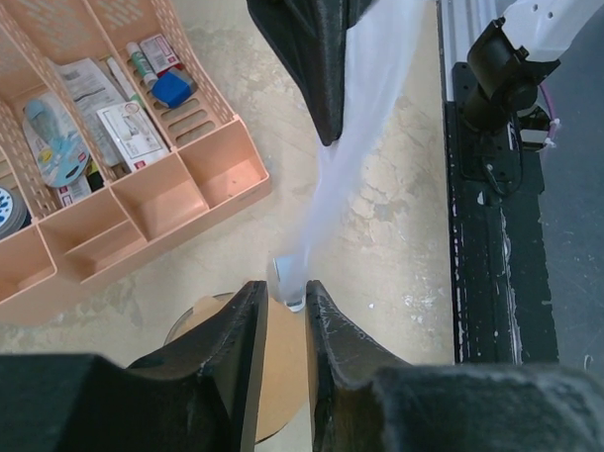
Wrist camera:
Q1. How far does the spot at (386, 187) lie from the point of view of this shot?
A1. It's about 515 mm away.

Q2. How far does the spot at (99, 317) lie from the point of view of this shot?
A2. It's about 449 mm away.

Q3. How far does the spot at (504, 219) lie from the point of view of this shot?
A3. It's about 490 mm away.

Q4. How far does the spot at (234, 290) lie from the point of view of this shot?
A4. It's about 462 mm away.

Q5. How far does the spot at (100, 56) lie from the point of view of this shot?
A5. It's about 560 mm away.

